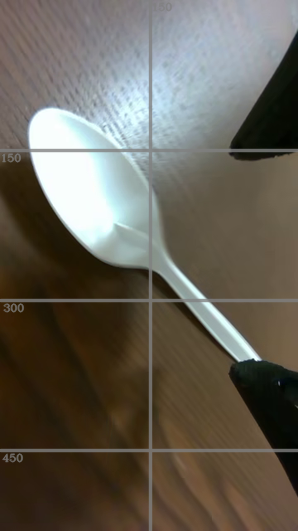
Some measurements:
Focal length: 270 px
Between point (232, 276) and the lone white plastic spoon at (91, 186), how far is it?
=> ~0.087 m
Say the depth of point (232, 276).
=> ~0.145 m
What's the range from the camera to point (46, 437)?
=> ~0.095 m
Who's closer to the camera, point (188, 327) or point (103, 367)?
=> point (103, 367)
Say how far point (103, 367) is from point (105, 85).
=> ~0.115 m
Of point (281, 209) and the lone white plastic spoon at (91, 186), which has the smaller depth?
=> the lone white plastic spoon at (91, 186)
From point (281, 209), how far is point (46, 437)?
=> ~0.171 m
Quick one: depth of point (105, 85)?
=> ~0.110 m
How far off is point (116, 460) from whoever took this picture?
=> ~0.109 m
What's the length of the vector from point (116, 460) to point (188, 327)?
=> ~0.063 m
